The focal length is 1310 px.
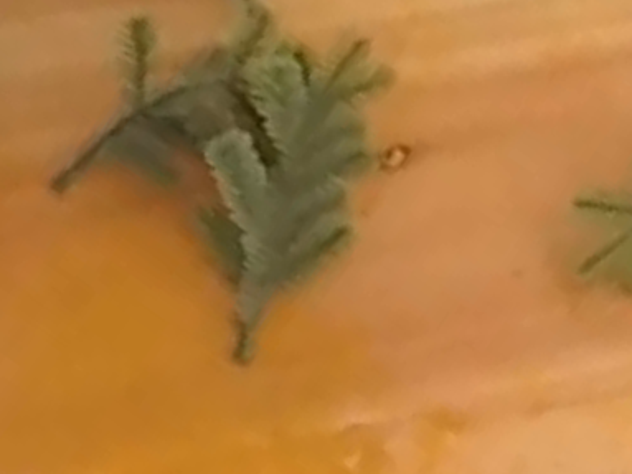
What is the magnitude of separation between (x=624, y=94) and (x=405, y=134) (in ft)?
0.229

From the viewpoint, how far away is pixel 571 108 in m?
0.398

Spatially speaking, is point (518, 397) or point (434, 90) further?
point (434, 90)

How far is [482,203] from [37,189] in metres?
0.128

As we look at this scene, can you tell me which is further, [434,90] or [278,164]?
[434,90]

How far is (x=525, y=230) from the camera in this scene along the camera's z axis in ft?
1.221

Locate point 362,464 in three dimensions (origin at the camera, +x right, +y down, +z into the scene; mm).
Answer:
(12, 58, 336)

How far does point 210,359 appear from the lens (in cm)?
35.0

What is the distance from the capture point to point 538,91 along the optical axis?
40.1 centimetres

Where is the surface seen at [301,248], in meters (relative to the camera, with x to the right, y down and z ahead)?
(-0.004, 0.003, 0.354)

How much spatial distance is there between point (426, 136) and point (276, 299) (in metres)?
0.074

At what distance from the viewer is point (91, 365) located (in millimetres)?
346

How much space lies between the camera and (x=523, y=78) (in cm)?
40.3

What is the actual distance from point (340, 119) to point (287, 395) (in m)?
0.078

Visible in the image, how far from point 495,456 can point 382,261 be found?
0.060 metres

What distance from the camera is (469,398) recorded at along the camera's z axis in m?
0.344

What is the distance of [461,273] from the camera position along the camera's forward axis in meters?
0.361

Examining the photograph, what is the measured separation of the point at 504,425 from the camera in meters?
0.341

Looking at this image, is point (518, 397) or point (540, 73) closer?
point (518, 397)

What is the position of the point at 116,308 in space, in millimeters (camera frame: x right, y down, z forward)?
(-54, 19, 356)
